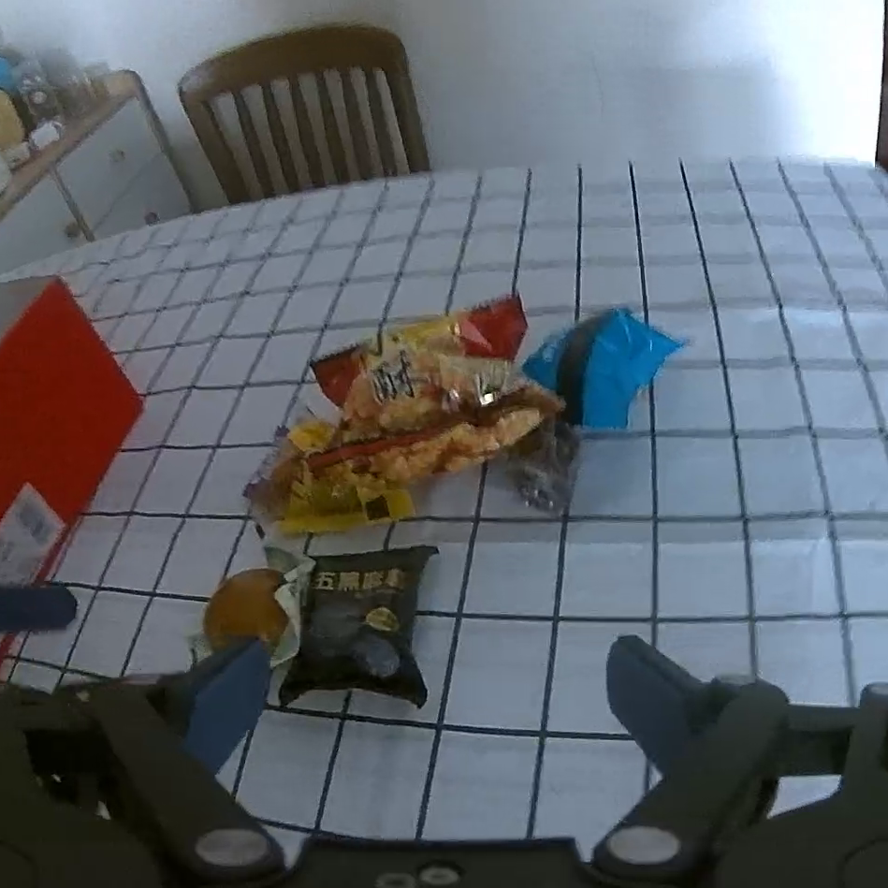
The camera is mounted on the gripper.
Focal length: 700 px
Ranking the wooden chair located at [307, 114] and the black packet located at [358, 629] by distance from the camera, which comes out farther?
the wooden chair
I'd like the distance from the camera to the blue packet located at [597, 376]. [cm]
27.5 centimeters
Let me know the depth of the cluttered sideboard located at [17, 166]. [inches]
33.7 inches
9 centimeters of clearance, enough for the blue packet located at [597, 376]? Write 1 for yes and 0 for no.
1
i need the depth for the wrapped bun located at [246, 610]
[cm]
25.3 centimeters
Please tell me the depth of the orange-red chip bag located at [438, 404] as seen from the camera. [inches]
10.4 inches
